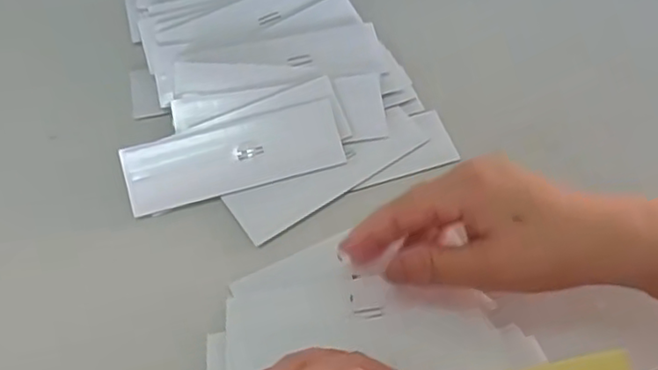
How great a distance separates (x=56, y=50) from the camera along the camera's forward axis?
0.52 meters

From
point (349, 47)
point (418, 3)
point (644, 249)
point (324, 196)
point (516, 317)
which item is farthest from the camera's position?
point (418, 3)

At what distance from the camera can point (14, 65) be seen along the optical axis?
504mm

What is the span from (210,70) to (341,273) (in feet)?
0.54

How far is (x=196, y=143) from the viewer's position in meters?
0.41

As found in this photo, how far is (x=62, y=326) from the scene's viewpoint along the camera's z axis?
38.1 centimetres

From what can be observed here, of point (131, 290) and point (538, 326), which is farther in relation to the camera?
point (131, 290)

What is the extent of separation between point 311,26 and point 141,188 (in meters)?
0.17

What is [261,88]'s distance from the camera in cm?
43.2

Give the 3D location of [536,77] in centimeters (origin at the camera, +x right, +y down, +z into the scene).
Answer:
(22.8, -11.7, 71.2)

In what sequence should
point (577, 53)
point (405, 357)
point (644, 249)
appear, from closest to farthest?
point (644, 249)
point (405, 357)
point (577, 53)

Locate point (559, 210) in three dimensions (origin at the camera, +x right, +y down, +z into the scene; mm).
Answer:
(105, 12, 297)

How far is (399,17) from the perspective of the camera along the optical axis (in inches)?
30.35

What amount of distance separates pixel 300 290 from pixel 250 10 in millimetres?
216

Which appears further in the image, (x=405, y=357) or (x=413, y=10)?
(x=413, y=10)

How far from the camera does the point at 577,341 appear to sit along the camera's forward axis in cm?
36.0

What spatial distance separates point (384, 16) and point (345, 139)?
1.293 ft

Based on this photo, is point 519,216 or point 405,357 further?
point 405,357

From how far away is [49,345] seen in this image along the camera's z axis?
0.37 m

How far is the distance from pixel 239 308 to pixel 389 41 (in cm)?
49.3

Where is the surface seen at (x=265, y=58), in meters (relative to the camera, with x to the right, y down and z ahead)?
(-0.044, -0.086, 0.443)

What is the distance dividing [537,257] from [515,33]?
0.48 meters

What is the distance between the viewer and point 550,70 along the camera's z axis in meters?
0.70
